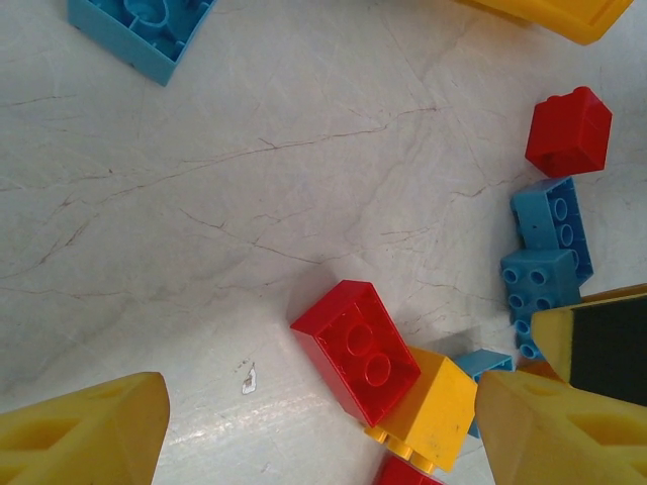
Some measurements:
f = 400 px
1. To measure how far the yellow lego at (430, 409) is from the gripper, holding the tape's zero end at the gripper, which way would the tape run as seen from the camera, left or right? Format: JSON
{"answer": "right"}
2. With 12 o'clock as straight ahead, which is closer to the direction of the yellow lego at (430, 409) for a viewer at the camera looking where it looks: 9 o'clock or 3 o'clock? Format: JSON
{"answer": "3 o'clock"}
